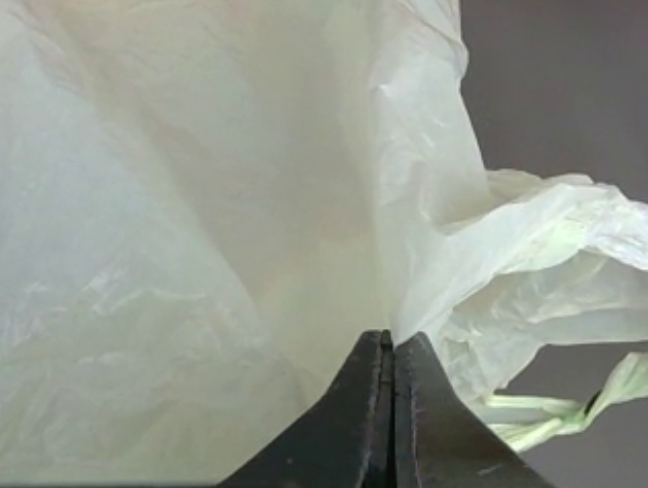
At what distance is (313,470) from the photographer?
0.09m

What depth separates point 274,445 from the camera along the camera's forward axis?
0.09 m

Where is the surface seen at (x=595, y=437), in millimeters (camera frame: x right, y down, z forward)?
(161, 114, 463)

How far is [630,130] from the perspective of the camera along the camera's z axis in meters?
0.55

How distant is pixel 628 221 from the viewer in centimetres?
17.9

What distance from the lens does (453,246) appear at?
0.16m

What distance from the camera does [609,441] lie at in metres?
0.47

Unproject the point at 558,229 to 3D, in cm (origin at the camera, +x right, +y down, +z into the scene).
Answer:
(5.3, -0.3, 17.7)

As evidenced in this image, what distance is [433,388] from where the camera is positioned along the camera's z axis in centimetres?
11.4

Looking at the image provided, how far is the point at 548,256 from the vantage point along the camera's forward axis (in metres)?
0.18

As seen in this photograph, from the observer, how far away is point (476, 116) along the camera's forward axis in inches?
19.10
